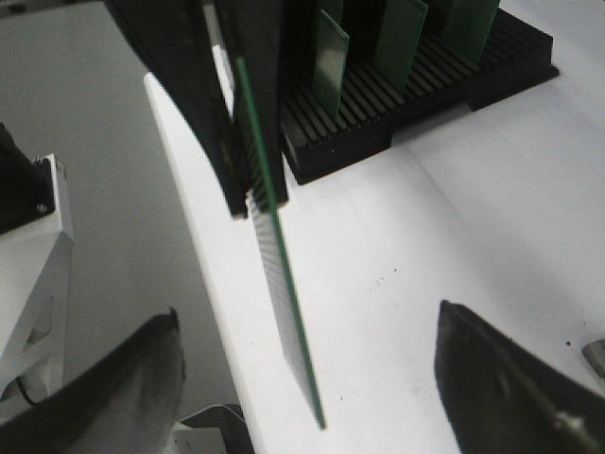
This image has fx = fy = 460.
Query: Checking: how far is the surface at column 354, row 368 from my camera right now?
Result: Close to 0.323 m.
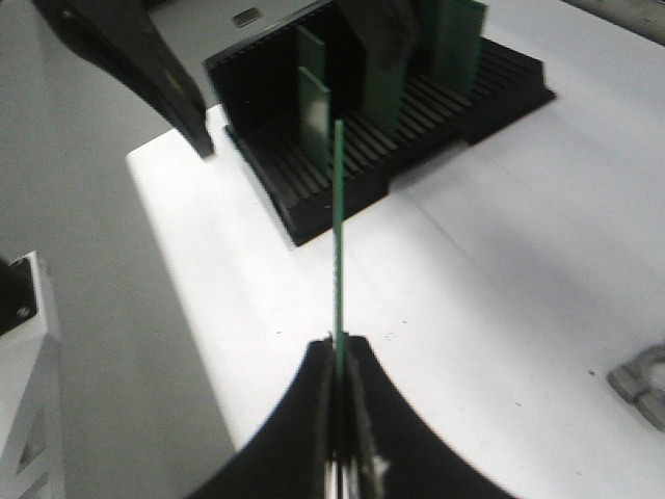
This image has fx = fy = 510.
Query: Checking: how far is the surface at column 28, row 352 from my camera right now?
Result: Close to 0.450 m.
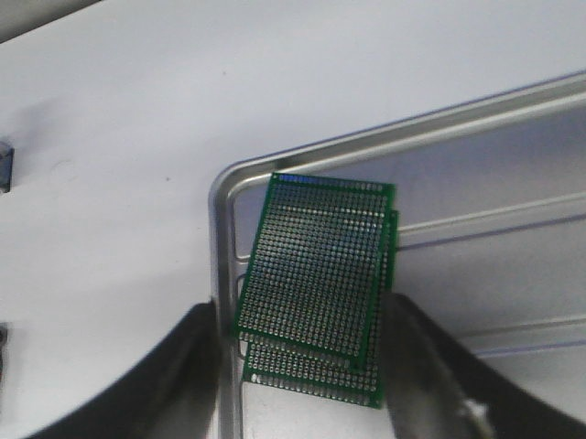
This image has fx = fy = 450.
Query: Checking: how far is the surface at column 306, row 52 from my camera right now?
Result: Close to 0.248 m.
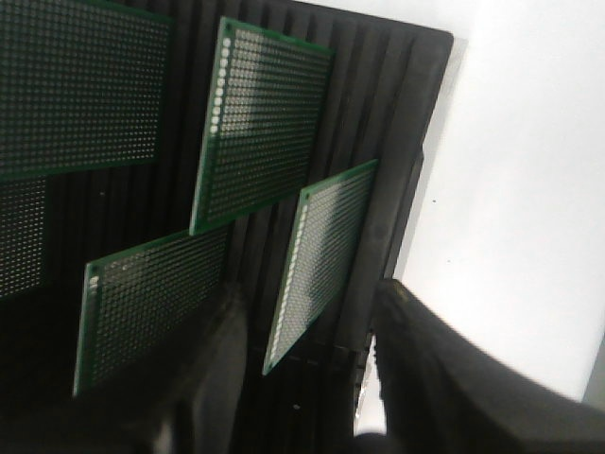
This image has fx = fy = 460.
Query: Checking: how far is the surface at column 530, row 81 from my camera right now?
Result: Close to 0.215 m.
